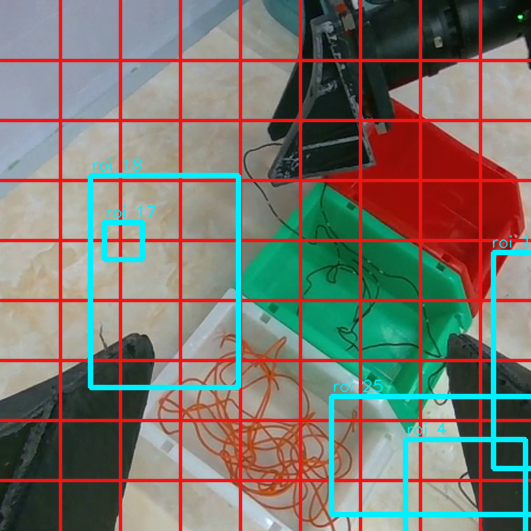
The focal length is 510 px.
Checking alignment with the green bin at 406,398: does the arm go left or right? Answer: From what I can see, right.
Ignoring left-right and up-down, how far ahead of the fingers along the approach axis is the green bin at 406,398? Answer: Approximately 110 mm.
